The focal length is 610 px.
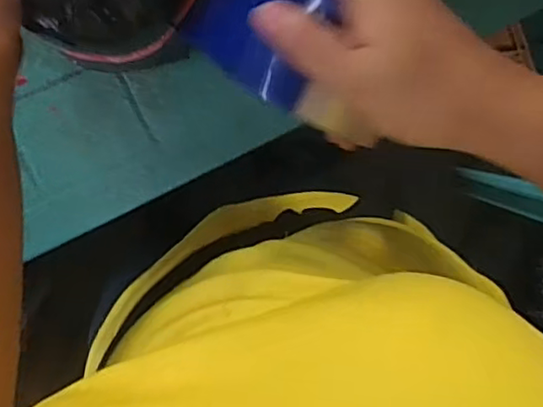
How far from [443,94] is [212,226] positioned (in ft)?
0.758

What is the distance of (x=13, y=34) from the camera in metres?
0.305

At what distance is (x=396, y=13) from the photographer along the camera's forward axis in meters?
0.256

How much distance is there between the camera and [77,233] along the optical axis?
0.553 m

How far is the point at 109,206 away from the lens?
55.7 cm

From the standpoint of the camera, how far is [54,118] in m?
0.543

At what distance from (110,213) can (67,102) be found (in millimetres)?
108

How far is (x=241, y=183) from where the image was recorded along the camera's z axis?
1.910ft

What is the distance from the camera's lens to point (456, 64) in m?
0.255

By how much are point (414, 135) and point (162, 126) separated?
32.8 cm

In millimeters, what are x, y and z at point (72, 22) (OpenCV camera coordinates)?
(-107, -98, 316)

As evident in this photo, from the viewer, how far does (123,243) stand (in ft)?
1.882

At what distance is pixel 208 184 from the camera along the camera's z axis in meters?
0.580

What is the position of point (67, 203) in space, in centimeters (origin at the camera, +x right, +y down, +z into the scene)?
(-18.5, -0.1, 54.9)

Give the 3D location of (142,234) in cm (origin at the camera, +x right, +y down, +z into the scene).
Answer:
(-12.2, 2.8, 57.6)

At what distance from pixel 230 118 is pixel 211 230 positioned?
0.520 feet
